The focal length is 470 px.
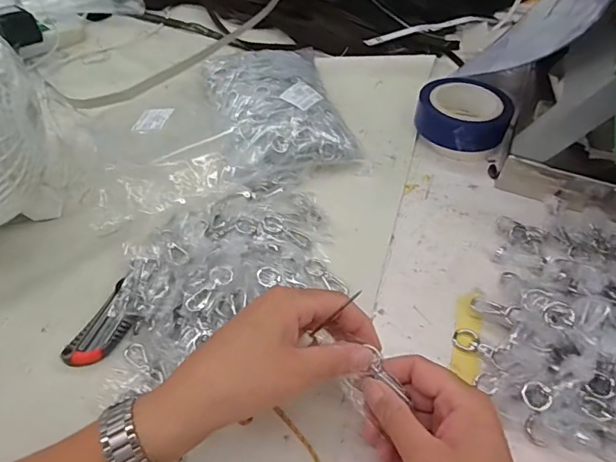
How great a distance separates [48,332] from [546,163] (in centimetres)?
55.0

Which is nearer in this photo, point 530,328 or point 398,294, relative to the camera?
point 530,328

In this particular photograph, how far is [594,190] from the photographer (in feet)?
1.860

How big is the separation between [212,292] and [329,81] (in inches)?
16.78

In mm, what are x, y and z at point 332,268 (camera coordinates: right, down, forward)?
(25, 39, 489)

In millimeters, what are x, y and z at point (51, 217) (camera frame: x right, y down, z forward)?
(-287, -16, 514)

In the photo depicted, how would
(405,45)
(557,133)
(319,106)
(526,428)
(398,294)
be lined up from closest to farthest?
(526,428) < (398,294) < (557,133) < (319,106) < (405,45)

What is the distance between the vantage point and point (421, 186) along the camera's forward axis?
581 mm

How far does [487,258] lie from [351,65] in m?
0.398

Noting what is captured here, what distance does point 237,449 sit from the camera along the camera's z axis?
0.362 metres

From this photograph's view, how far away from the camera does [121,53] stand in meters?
0.782

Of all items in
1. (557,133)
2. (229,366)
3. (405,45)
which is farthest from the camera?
(405,45)

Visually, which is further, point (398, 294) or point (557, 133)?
point (557, 133)

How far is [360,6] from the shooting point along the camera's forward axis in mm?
855

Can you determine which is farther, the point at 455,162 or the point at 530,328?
the point at 455,162

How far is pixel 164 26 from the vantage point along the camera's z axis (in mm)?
842

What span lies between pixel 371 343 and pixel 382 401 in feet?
0.153

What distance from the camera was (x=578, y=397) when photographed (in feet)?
1.224

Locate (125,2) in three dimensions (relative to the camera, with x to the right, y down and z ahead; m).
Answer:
(-0.340, -0.425, 0.858)

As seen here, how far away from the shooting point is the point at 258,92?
0.598m

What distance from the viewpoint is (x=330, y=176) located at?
0.580 meters

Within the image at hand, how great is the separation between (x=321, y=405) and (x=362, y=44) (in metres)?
0.621

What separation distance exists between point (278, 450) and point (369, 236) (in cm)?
24.8
